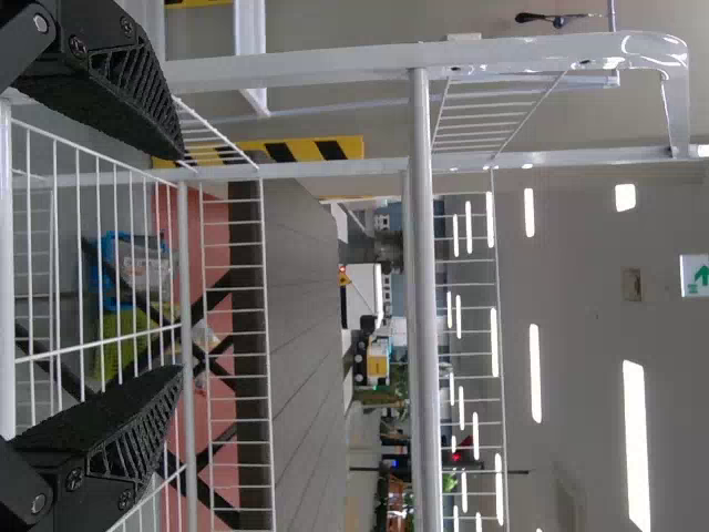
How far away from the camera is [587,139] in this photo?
144.7cm

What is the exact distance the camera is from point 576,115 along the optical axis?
1453 millimetres

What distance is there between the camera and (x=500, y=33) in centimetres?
148.6
